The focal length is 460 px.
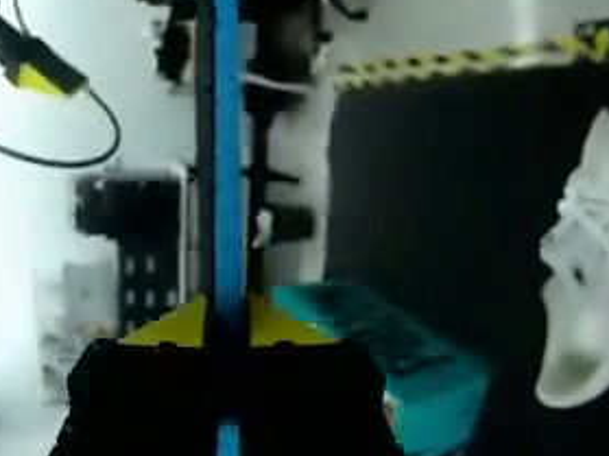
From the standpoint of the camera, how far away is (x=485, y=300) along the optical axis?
598 mm

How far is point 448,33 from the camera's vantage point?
1.62 m

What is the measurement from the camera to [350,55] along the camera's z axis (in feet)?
7.43

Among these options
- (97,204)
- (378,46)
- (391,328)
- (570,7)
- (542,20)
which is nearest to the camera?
(391,328)

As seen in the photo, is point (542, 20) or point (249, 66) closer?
point (542, 20)

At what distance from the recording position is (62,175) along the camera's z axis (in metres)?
2.77

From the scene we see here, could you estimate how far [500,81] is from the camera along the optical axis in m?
0.54

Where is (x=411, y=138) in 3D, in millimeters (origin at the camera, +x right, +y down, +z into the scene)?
(175, -138, 726)

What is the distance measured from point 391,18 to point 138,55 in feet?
5.75

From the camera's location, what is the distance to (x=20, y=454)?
2.91 metres

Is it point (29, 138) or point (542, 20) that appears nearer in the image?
point (542, 20)

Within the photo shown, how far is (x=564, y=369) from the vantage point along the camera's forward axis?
0.39m

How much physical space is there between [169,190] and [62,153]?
0.81 metres

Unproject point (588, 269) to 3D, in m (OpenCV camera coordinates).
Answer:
(0.236, 0.047, 0.333)

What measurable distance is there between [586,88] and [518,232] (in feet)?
0.63

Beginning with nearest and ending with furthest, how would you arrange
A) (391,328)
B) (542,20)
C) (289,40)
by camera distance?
(391,328), (542,20), (289,40)

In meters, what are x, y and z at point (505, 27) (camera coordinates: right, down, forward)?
(0.710, -0.632, 1.360)

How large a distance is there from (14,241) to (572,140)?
3.25 meters

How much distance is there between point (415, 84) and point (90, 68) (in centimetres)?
263.6

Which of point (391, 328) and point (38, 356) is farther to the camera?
point (38, 356)

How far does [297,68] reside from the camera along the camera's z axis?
9.228 feet

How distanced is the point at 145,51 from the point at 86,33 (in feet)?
1.39

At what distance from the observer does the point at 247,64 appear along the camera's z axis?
9.776ft
